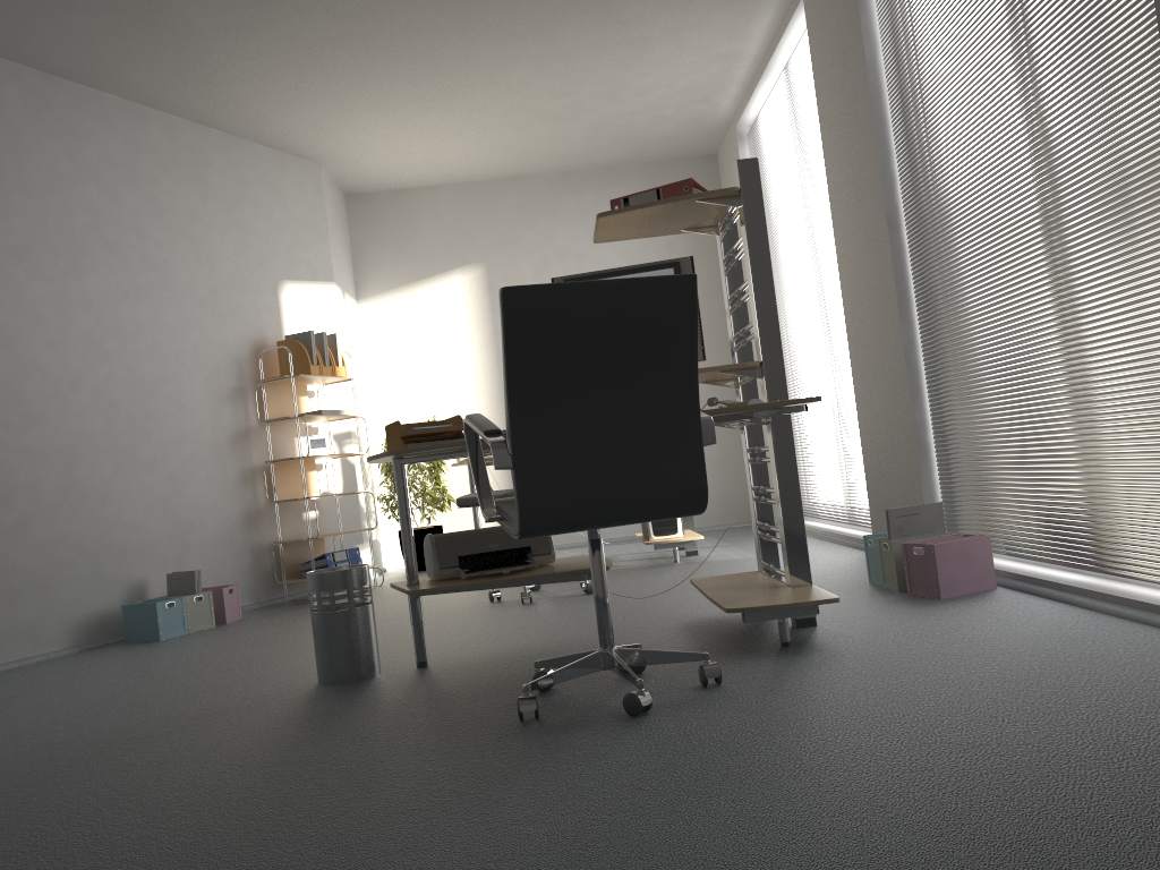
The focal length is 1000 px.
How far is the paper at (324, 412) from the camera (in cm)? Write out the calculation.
Edge pixels: (302, 412), (353, 415)
True size ≈ 33.2 cm
Size in the image = √((353 − 302)² + (415 − 412)²) = 51 px
Distance from the camera = focal length × true size / size in the image = 1000 × 33.2 / 51 = 651.0 cm
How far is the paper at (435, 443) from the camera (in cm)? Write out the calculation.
Edge pixels: (405, 444), (465, 442)
True size ≈ 21.6 cm
Size in the image = √((465 − 405)² + (444 − 442)²) = 60 px
Distance from the camera = focal length × true size / size in the image = 1000 × 21.6 / 60 = 360.0 cm
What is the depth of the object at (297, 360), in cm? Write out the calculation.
Edge pixels: (279, 368), (323, 368)
True size ≈ 27.8 cm
Size in the image = 323 − 279 = 44 px
Distance from the camera = focal length × true size / size in the image = 1000 × 27.8 / 44 = 631.8 cm
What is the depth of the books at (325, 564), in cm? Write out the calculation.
Edge pixels: (300, 567), (360, 557)
True size ≈ 38.3 cm
Size in the image = √((360 − 300)² + (567 − 557)²) = 61 px
Distance from the camera = focal length × true size / size in the image = 1000 × 38.3 / 61 = 627.9 cm
